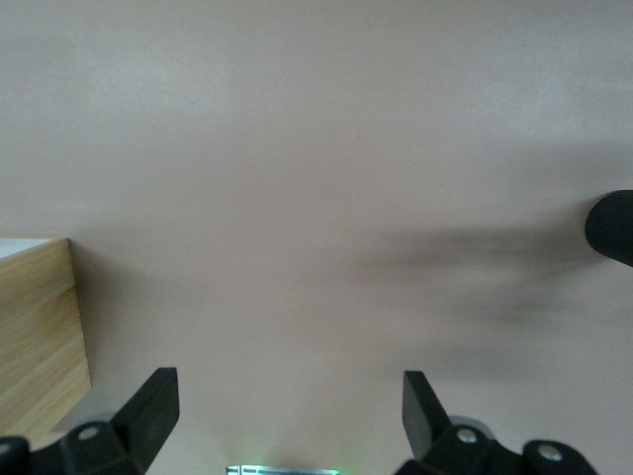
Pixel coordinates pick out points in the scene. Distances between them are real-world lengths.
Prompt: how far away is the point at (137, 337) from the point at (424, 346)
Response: About 459mm.

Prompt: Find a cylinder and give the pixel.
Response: (612, 228)

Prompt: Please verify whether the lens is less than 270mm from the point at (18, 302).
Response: No.

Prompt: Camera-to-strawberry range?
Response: I can't see the strawberry here.

